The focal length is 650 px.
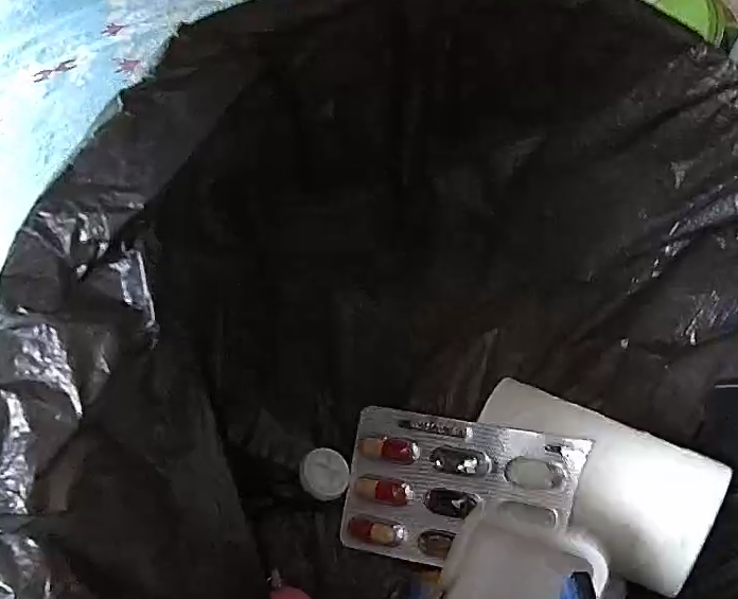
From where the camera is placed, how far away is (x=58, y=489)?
93 mm

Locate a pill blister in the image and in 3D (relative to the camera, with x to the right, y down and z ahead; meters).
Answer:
(468, 485), at (0.037, 0.070, 0.236)

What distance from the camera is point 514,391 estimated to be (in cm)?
24.8

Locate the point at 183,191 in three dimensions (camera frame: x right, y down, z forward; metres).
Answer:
(-0.035, -0.021, 0.120)

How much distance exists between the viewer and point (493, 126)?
0.650 ft

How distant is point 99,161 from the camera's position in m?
0.112

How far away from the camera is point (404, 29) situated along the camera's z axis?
0.509 ft

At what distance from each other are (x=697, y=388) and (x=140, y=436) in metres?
0.194

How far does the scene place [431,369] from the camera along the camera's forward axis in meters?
0.263

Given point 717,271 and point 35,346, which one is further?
point 717,271

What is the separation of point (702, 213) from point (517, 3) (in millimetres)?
93

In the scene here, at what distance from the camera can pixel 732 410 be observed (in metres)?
0.134

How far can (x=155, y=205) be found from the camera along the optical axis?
0.369 ft

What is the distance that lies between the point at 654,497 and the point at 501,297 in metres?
0.100

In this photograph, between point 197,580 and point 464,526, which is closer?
point 197,580

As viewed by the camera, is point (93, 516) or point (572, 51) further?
point (572, 51)

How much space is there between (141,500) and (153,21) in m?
0.325

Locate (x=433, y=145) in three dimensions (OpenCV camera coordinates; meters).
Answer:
(0.019, -0.049, 0.201)
